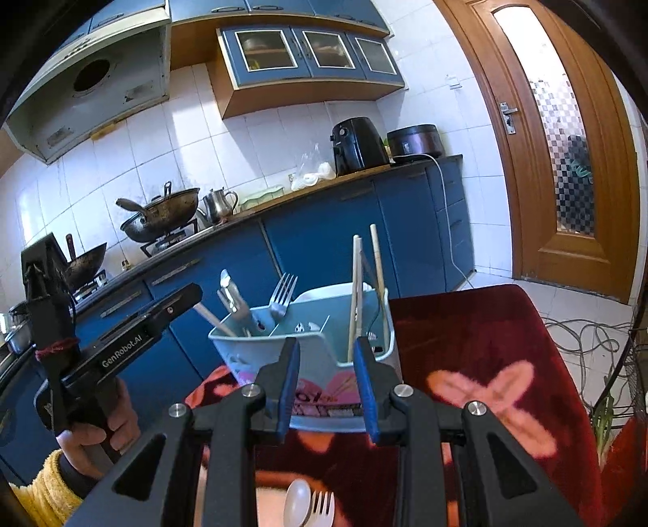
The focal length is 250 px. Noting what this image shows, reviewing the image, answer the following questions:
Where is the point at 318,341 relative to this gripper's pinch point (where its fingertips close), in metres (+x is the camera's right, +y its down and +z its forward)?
(-0.006, 0.012, 0.066)

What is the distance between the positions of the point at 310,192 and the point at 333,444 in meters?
0.684

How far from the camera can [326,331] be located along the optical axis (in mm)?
257

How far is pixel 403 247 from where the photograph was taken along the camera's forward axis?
3.425 feet

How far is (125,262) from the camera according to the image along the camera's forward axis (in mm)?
583

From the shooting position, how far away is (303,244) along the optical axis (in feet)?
2.581

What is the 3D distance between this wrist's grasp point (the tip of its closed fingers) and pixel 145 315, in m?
0.120

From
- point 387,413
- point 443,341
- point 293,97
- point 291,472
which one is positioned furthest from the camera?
point 293,97

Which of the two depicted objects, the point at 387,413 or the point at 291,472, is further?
the point at 291,472

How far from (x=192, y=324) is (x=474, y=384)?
689 mm

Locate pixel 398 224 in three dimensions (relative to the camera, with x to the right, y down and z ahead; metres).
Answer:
(0.314, -0.241, 1.006)

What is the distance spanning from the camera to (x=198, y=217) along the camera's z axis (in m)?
1.031

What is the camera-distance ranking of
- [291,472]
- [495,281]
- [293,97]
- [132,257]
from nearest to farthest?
[291,472]
[132,257]
[293,97]
[495,281]

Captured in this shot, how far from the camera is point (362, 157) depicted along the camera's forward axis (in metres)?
1.060

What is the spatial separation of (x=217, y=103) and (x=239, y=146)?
0.281 meters

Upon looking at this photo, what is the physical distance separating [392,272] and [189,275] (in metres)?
0.783

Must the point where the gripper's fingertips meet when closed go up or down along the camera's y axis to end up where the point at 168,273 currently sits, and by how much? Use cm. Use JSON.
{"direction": "up", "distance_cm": 5.7}

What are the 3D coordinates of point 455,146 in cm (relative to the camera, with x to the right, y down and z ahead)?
(78.6, -81.2, 119.1)

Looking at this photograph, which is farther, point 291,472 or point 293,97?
point 293,97

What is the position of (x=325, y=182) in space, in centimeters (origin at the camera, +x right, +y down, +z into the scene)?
(0.1, -32.8, 78.5)

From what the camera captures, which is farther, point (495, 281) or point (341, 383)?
point (495, 281)

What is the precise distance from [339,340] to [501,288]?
331 mm

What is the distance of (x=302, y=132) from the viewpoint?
122.5cm

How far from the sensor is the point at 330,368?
0.205 m

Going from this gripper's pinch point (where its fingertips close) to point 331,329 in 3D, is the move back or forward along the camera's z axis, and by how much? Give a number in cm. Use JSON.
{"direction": "forward", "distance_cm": 13.2}

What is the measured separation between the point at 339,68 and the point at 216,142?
0.737 metres

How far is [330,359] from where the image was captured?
0.660ft
